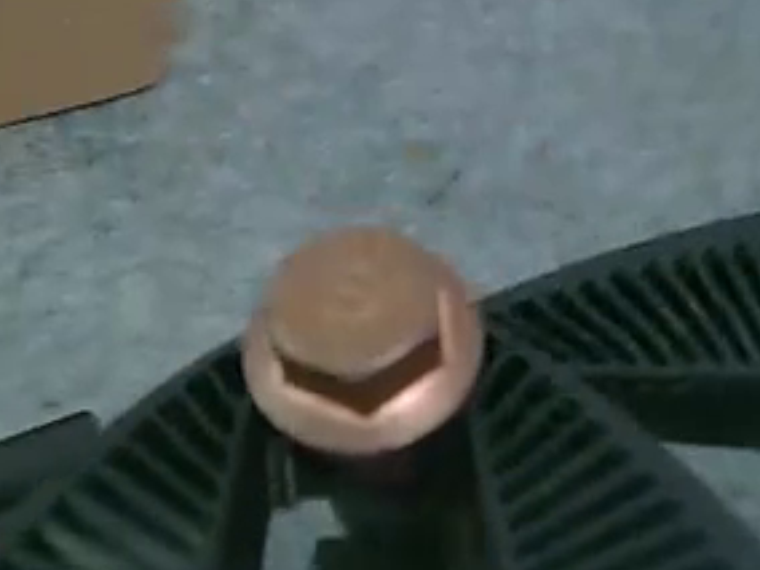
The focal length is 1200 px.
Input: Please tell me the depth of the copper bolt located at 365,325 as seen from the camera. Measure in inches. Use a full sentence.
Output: The depth of the copper bolt located at 365,325 is 4 inches.
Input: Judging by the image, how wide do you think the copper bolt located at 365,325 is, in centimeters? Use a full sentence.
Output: The real width of the copper bolt located at 365,325 is roughly 2 centimeters.
